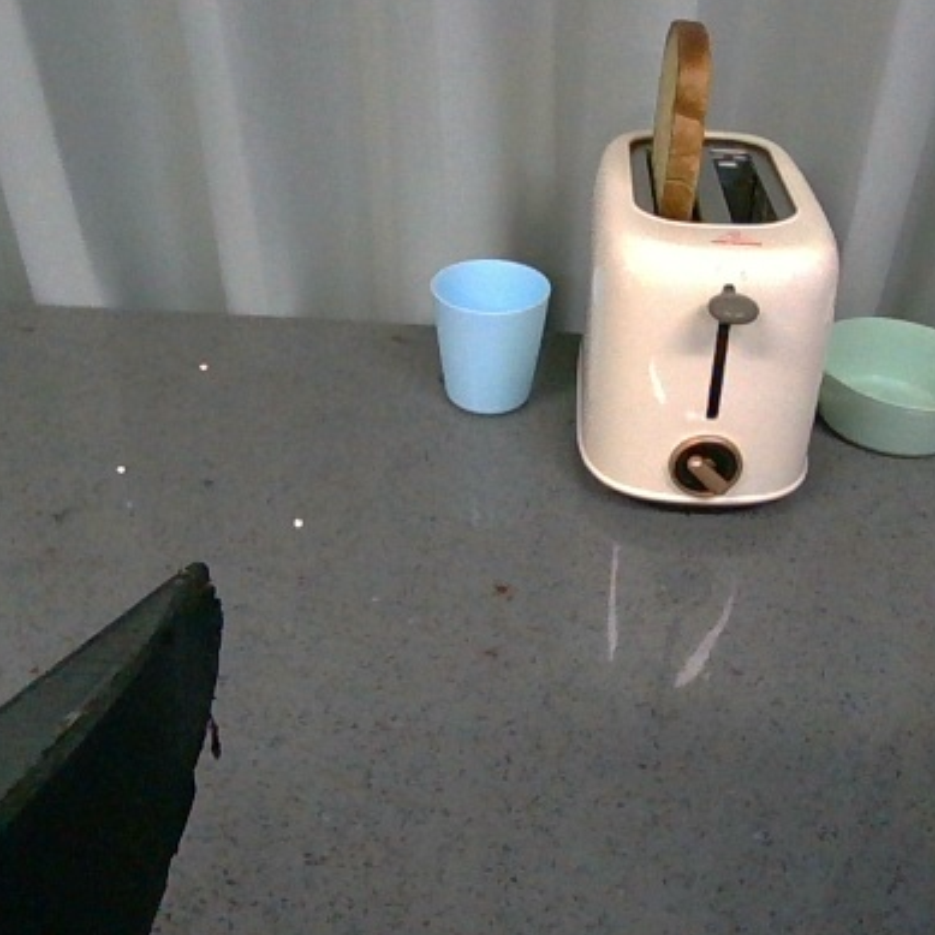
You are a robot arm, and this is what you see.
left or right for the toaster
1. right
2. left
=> 1
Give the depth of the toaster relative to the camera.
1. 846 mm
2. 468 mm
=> 2
